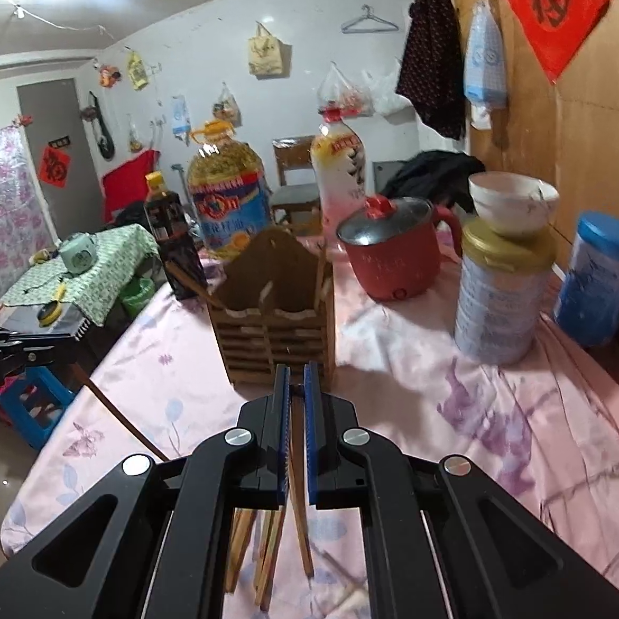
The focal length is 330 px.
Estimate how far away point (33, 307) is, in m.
1.390
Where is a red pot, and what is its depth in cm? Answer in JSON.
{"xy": [390, 239], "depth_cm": 45.6}
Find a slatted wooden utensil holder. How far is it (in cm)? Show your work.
Location: (275, 292)
Endpoints: (270, 229), (270, 384)
Size in the image = 384 - 229 = 155 px
Real size ≈ 19.8 cm
Depth = focal length × real size / size in the image = 330 × 19.8 / 155 = 42.2 cm
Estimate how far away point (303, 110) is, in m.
2.280
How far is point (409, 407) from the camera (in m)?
0.362
